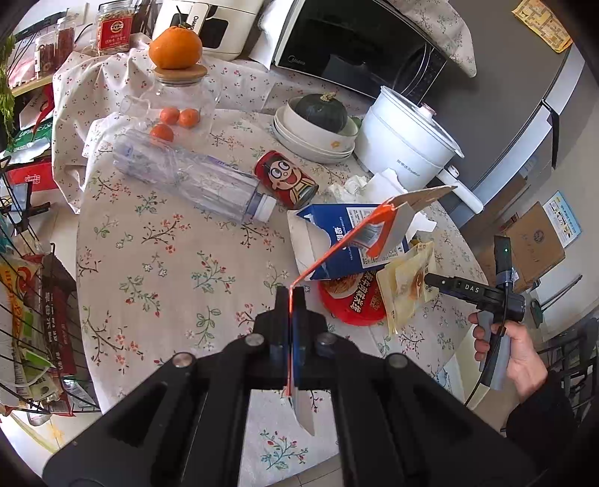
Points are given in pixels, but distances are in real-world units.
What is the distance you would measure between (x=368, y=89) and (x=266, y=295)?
0.567 metres

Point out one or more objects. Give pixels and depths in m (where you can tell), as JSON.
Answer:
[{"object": "floral desk", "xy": [156, 263], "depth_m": 0.215}, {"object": "flattened carton", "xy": [389, 214]}]

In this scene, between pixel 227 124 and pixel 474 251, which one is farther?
pixel 474 251

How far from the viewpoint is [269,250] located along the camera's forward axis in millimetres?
279

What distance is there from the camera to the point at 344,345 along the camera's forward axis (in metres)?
0.075

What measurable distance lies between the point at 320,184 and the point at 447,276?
1.056ft

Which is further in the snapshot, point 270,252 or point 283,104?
point 283,104

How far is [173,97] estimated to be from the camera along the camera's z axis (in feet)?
0.863

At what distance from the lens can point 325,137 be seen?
1.218 ft

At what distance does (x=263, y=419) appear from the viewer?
163 mm

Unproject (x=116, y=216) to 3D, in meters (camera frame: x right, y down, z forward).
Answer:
(-0.209, -0.023, 0.221)

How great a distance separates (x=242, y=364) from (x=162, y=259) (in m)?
0.197

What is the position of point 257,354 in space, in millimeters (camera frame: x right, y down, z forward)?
(-11, 42, 74)

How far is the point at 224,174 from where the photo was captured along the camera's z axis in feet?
0.813

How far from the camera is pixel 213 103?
366mm

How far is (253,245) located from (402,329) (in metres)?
0.236

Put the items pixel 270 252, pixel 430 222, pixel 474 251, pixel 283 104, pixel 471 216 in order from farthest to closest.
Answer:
pixel 474 251, pixel 471 216, pixel 283 104, pixel 430 222, pixel 270 252

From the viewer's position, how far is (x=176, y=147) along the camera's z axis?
255 mm
